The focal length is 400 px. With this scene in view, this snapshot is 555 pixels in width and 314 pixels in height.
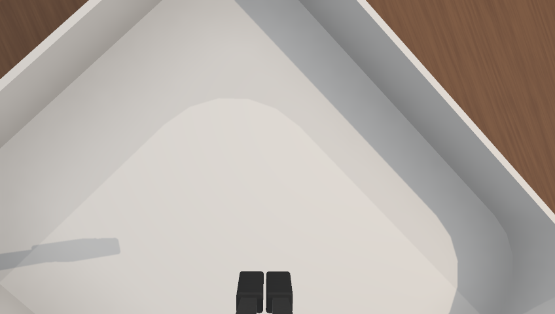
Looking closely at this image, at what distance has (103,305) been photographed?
0.630ft

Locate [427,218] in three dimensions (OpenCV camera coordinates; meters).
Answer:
(0.082, 0.034, 0.219)

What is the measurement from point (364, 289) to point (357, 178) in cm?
5.9

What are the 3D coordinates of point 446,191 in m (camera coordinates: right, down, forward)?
(0.093, 0.019, 0.221)

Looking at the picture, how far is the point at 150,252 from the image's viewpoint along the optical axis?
0.641 ft

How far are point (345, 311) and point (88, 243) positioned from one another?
0.133m

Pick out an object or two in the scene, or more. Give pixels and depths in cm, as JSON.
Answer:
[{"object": "tray", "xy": [254, 169], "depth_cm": 20.3}]

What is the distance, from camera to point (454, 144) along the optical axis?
7.75 inches

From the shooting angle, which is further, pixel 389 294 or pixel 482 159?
pixel 389 294

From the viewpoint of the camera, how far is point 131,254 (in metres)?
0.194

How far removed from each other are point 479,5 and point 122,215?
0.220 metres

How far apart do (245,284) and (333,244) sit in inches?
3.52

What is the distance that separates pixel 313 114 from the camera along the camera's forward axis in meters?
0.207

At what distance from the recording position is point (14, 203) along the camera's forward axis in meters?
0.185

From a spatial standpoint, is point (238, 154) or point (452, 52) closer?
point (238, 154)

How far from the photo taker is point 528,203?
187mm

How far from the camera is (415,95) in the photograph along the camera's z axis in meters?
0.189
